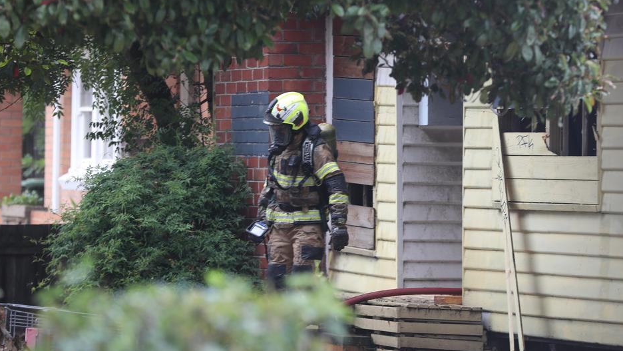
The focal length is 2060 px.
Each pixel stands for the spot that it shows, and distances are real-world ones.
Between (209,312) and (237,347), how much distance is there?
12 centimetres

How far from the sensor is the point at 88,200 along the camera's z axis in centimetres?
1871

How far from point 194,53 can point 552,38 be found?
2.00 m

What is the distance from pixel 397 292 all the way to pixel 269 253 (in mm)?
1146

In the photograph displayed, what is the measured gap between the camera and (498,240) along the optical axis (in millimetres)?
16836

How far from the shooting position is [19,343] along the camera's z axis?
45.8 feet

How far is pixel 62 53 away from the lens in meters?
19.5

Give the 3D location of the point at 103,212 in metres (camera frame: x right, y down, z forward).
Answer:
(-1.84, 0.32, 18.22)

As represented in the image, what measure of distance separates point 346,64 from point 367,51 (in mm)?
8669

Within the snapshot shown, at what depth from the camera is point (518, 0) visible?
35.5ft

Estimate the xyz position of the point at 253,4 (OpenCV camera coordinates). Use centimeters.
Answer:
(-31, -91, 1096)

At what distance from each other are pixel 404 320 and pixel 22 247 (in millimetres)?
6978

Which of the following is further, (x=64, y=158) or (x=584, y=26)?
(x=64, y=158)

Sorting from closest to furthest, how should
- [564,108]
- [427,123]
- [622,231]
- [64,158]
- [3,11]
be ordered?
[3,11] < [564,108] < [622,231] < [427,123] < [64,158]

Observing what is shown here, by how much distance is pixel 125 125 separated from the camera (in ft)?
70.3

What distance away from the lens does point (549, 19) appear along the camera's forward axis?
1080 centimetres

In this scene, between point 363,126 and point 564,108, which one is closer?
point 564,108

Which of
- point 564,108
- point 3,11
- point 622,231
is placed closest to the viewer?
point 3,11

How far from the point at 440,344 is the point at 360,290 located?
2.04 meters

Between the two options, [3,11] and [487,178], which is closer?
[3,11]

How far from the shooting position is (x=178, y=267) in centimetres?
1800

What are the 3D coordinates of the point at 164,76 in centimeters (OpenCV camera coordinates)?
(-83, -56, 1167)

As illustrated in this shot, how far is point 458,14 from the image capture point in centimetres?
1115
